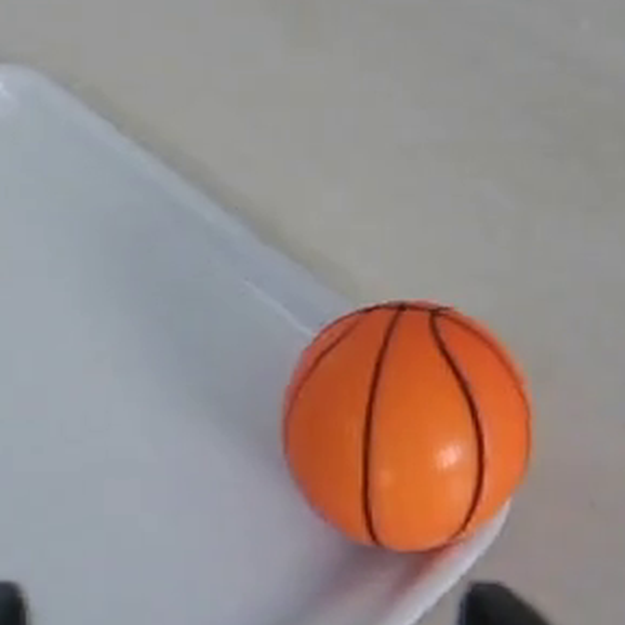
Query: Imagine arms parked at each side of the frame. Which arm, right or left, would need to stretch more to reach the ball?
(A) right
(B) left
Result: B
Query: Suppose the ball gets bumped rightward in the photo. Does that move it toward the centre?
(A) yes
(B) no
Result: B
